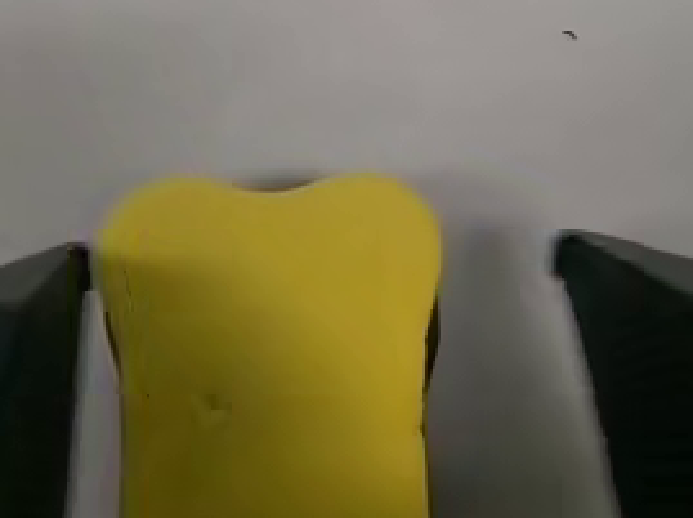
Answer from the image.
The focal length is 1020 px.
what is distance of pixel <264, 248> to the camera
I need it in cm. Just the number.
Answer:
9.9
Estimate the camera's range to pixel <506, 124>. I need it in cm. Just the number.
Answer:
12.3
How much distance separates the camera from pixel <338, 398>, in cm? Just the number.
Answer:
9.5
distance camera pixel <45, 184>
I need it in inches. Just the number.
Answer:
4.5
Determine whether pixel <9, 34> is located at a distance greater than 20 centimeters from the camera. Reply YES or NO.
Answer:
NO
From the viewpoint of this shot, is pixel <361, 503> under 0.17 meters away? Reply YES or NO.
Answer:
YES
